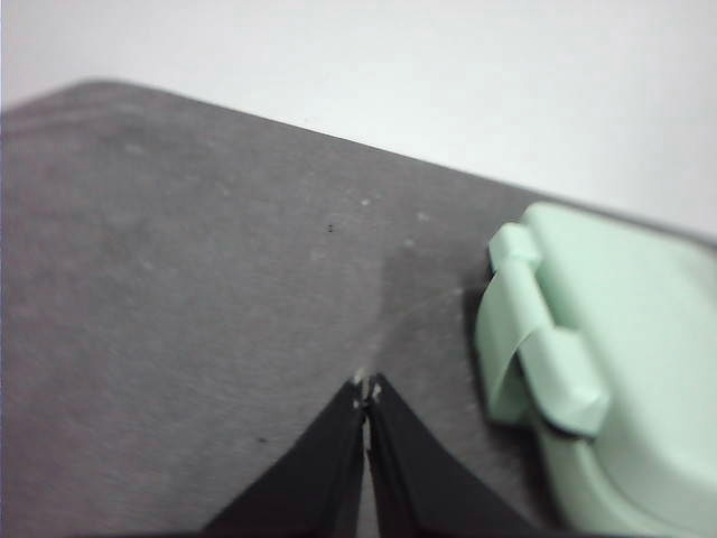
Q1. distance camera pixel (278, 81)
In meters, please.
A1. Around 0.66 m

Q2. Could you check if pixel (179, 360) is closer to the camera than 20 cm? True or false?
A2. False

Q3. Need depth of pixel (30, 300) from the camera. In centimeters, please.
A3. Around 29 cm

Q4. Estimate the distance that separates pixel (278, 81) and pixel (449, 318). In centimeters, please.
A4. Around 43 cm

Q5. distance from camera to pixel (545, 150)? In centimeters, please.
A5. Around 70 cm

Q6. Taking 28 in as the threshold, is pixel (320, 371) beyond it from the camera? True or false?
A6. False

